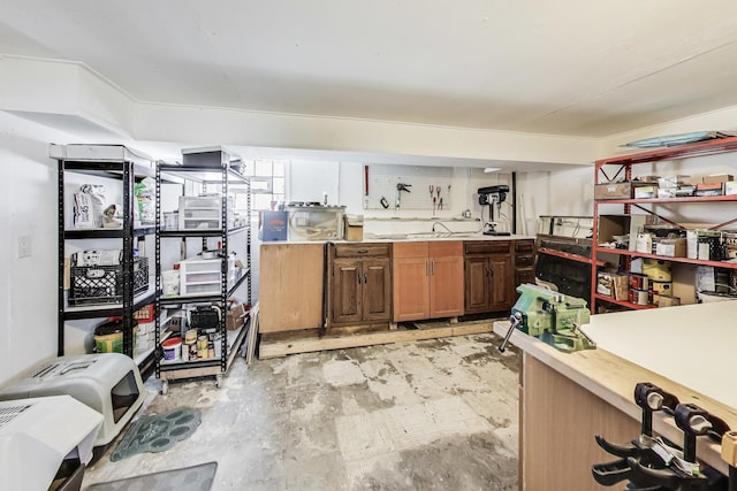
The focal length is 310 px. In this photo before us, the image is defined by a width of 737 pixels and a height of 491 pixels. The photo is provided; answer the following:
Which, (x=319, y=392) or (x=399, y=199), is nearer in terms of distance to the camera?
(x=319, y=392)

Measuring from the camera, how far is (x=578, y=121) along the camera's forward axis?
2.91 metres

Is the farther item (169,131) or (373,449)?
(169,131)

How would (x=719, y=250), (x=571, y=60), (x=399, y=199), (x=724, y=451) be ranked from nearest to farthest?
(x=724, y=451)
(x=571, y=60)
(x=719, y=250)
(x=399, y=199)

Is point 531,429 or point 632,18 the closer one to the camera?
point 531,429

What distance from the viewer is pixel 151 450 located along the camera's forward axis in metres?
1.76

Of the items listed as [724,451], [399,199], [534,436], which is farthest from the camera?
[399,199]

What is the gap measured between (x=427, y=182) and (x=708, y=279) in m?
2.77

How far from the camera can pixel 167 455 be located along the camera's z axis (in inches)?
67.8

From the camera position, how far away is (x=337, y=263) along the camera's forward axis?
10.5 feet

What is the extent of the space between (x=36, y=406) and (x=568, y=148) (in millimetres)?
4621

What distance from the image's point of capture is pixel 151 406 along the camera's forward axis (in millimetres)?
2166

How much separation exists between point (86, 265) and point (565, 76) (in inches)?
137

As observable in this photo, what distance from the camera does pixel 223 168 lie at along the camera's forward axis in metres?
2.35

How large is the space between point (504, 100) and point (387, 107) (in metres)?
0.92

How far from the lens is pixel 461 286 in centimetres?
356

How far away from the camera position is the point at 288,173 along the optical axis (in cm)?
372

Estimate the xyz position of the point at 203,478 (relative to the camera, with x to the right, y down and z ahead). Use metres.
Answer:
(-0.84, 1.19, 1.57)

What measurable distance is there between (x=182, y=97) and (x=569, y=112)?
3159mm

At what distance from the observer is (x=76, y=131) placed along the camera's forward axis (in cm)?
217

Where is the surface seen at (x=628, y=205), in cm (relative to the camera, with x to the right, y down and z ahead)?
(264, -41, 315)

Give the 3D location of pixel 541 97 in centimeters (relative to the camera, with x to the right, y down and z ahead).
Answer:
(131, -112, 235)

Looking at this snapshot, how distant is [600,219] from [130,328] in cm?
415
